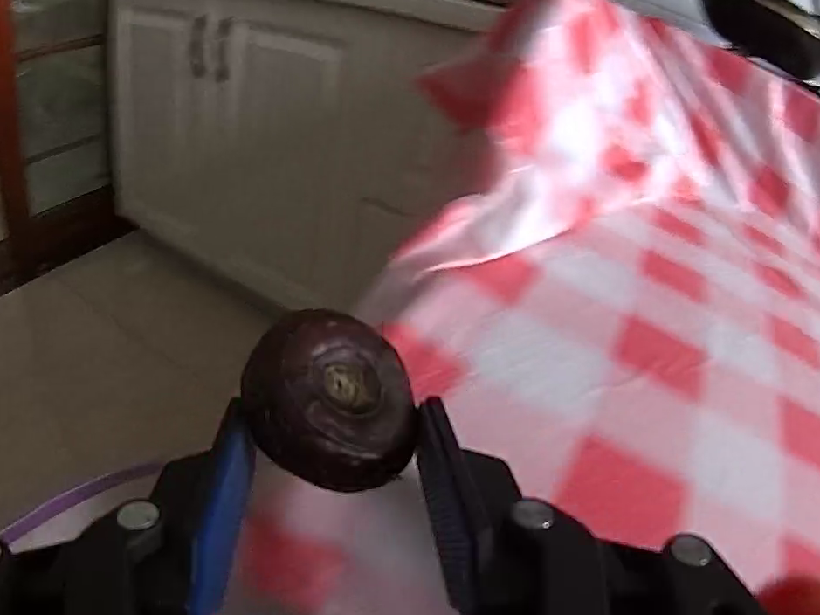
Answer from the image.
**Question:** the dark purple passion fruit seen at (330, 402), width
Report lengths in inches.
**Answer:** 1.6

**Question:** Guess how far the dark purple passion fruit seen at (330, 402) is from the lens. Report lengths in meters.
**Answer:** 0.107

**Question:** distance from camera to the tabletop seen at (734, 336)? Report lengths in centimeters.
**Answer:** 27.7

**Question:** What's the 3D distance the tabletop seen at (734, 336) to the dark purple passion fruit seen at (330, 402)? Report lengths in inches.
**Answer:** 12.1

